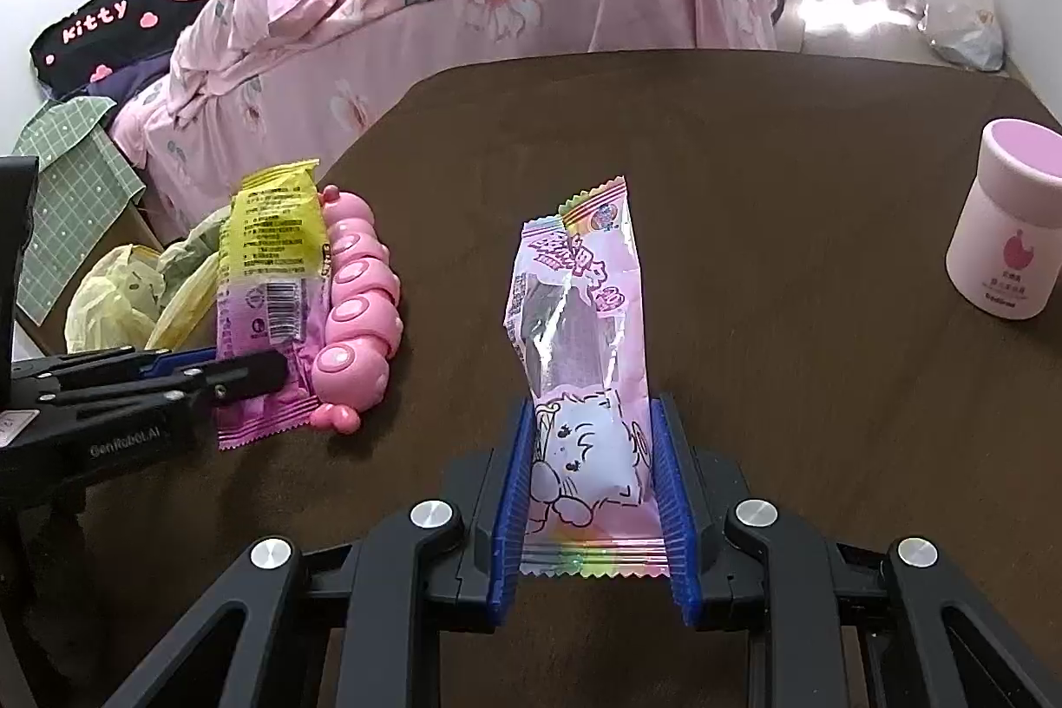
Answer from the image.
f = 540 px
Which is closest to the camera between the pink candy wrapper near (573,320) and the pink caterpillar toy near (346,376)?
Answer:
Closer: the pink candy wrapper
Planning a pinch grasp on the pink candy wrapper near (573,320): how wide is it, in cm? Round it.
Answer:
I'd put it at 3 cm.
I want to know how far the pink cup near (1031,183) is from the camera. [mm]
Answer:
It's 138 mm away.
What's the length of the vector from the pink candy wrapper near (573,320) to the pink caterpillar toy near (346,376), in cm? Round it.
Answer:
Around 10 cm, point to point.
